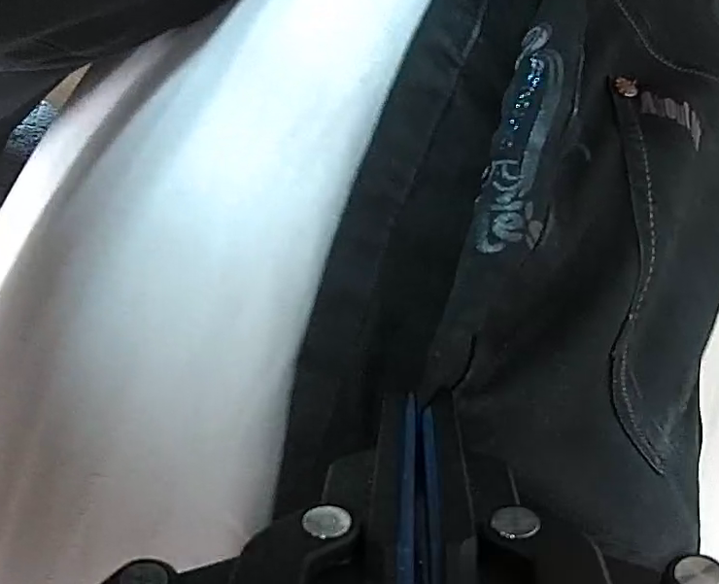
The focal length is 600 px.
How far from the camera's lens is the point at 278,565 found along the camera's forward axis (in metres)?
0.071

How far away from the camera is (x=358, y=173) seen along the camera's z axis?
0.136 meters

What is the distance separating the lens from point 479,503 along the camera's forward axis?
8.6cm

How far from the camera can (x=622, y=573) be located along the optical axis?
7.0 centimetres

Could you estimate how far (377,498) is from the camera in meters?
0.088

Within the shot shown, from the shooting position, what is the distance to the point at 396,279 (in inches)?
5.23

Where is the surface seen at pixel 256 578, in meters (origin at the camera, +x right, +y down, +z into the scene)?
(-0.014, 0.037, 0.068)

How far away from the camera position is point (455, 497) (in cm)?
8.7

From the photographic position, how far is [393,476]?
0.304 feet

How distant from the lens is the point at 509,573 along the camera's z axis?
2.91 inches
